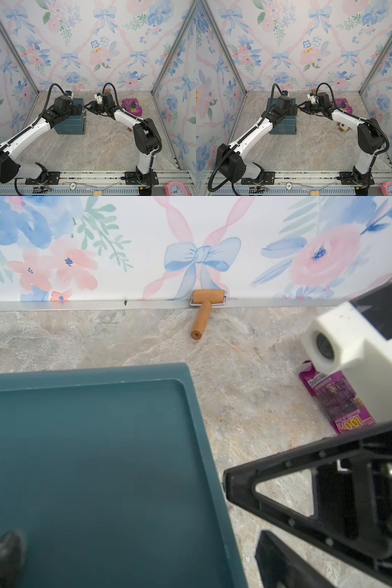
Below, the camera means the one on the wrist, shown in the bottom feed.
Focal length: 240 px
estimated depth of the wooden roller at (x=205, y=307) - 48.7 cm
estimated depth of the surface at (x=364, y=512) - 13.3 cm
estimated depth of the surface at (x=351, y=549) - 12.6 cm
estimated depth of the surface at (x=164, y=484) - 11.3 cm
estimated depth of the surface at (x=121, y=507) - 10.2 cm
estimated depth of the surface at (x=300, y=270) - 59.0 cm
